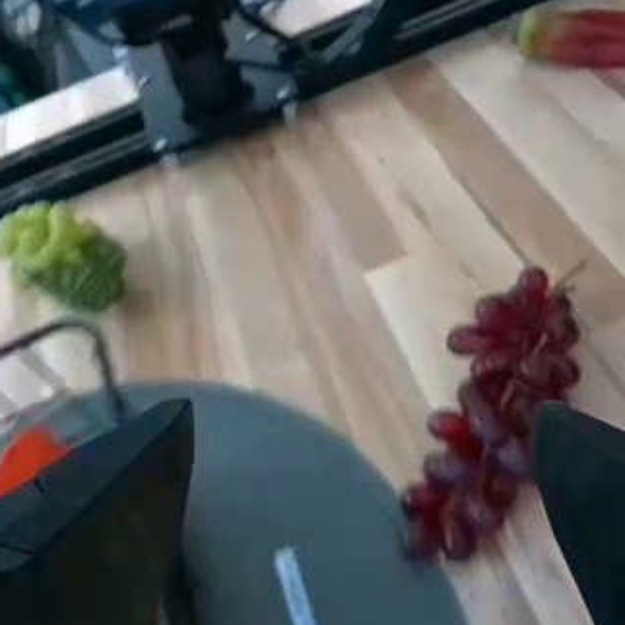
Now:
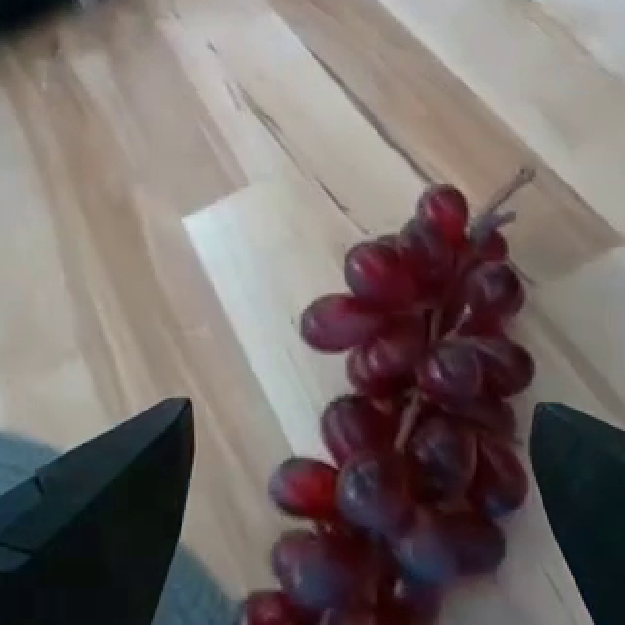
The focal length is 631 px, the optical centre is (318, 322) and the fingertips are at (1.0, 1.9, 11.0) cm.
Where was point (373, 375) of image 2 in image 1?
[487, 369]
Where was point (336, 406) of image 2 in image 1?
[465, 384]
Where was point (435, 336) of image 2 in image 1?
[525, 351]
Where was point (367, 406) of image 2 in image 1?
[484, 385]
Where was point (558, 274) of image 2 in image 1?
[602, 324]
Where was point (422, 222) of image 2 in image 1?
[520, 287]
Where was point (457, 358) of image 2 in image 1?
[536, 364]
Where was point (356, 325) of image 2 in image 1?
[478, 342]
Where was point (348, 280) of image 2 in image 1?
[476, 317]
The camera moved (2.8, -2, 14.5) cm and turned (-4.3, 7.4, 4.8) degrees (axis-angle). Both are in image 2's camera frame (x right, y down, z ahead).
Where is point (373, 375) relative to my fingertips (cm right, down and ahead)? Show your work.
In image 1: (487, 369)
Lens distortion: small
With the camera's turn undone = (487, 369) rotated by (4.3, -7.4, -4.8) degrees = (403, 310)
Disparity in y = 310 − 375 = -65 px
Pixels from centre = 310 − 322 = -12 px
Depth = (focal length × move down − pixels from centre × move ahead) ÷ disparity = (631 × (-2) − (-12) × 14.5) ÷ (-65) = (-1262 − (-174)) ÷ (-65) = -1088 ÷ (-65) = 16.7 cm
Right of the camera = (x − centre x) × depth ÷ focal length = (373 − 318) × 16.7 ÷ 631 = 1.5 cm
Down from the camera = (y − centre y) × depth ÷ focal length = (375 − 322) × 16.7 ÷ 631 = 1.4 cm
From the fingertips = (right, down, depth) − fingertips = (1.5, 1.4, 16.7) − (1.0, 1.9, 11.0) = (0.5, -0.5, 5.7) cm
Between the fingers? no
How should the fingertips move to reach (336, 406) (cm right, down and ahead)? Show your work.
In image 1: (465, 384)
Lens distortion: small
With the camera's turn undone = (465, 384) rotated by (4.3, -7.4, -4.8) degrees = (383, 327)
Disparity in y = 327 − 406 = -79 px
Pixels from centre = 327 − 322 = 5 px
Depth = (focal length × move down − pixels from centre × move ahead) ÷ disparity = (631 × (-2) − 5 × 14.5) ÷ (-79) = (-1262 − 72.5) ÷ (-79) = -1334.5 ÷ (-79) = 16.9 cm
Right of the camera = (x − centre x) × depth ÷ focal length = (336 − 318) × 16.9 ÷ 631 = 0.5 cm
Down from the camera = (y − centre y) × depth ÷ focal length = (406 − 322) × 16.9 ÷ 631 = 2.2 cm
From the fingertips = (right, down, depth) − fingertips = (0.5, 2.2, 16.9) − (1.0, 1.9, 11.0) = (-0.5, 0.3, 5.9) cm
Between the fingers? no
